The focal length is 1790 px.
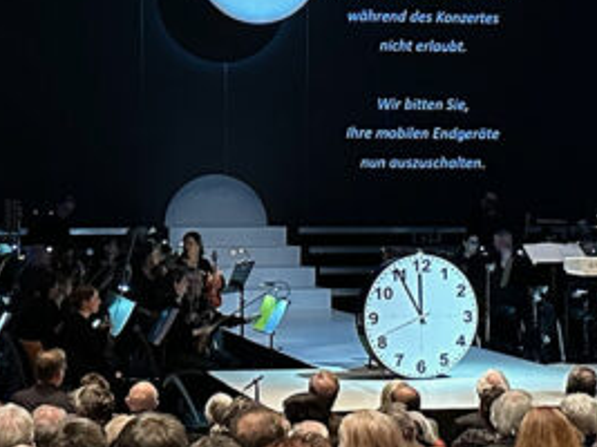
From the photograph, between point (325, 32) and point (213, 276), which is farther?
point (325, 32)

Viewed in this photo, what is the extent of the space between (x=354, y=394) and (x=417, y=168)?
8.25 meters

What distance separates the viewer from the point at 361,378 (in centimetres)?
1161

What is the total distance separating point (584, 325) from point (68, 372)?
447 cm

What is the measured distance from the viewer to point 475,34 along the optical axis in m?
18.9

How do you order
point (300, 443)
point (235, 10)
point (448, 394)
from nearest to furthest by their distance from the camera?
point (300, 443) < point (448, 394) < point (235, 10)

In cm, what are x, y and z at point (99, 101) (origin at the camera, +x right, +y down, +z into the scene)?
(-206, -126, 1859)

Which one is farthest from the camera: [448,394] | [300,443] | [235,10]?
[235,10]

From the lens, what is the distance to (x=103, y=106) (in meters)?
18.6

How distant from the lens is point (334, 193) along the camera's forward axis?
19.0m

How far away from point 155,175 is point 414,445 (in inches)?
524

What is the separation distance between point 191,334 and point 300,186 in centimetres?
786

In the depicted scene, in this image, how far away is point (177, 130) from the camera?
1884 centimetres

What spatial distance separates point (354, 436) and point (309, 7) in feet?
44.9

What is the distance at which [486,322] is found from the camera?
13.9m

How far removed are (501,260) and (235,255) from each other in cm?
414

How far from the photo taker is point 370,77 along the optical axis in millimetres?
18840

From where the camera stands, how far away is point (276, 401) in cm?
1062

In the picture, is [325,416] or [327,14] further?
[327,14]

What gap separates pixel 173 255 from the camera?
13.0 m

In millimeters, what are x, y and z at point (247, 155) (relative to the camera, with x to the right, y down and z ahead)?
(-543, -721, 18924)

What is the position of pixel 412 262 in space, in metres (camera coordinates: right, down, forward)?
(0.74, 0.25, 11.62)
